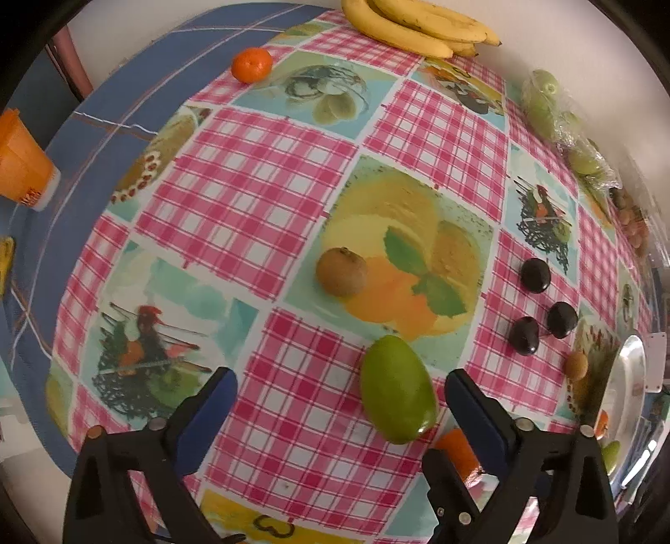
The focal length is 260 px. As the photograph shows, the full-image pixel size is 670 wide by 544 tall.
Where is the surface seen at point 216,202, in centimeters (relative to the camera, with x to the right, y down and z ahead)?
(-7.9, -5.9, 14.3)

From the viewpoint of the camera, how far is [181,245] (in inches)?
5.35

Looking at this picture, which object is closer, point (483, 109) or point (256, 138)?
point (256, 138)

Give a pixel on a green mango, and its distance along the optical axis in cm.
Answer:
(396,389), 10.8 cm

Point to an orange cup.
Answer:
(21, 167)

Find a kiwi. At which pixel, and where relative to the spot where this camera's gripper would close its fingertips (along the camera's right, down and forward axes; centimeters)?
[341,272], offset (0.1, -4.5, -0.6)

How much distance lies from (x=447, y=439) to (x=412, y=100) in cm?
26.9

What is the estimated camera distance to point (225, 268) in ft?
0.450

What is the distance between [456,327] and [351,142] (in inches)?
5.71

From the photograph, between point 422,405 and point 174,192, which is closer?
point 422,405

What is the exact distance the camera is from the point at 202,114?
0.153 m

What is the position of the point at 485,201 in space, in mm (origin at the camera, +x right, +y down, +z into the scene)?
(114, -73, 169)

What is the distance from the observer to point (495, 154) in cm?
18.1

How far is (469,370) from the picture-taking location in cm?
14.6

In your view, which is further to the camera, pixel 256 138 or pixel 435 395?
pixel 256 138

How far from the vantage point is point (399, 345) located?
0.118 metres

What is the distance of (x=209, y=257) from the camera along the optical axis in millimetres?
137

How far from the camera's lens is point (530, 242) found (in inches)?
6.69

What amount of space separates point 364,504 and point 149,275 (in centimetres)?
19.8

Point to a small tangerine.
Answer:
(251, 65)

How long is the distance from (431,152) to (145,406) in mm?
270
